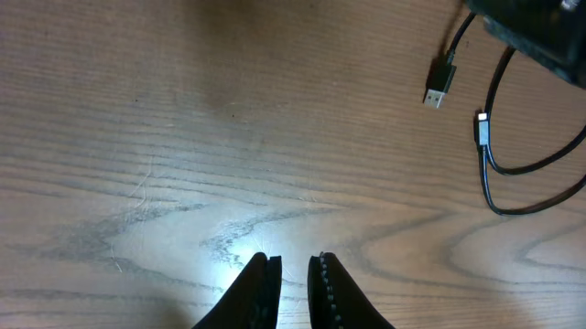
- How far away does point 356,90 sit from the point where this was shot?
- Approximately 9 inches.
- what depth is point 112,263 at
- The camera is 8 inches from point 112,263.
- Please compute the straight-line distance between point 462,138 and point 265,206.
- Around 7 inches, point to point.
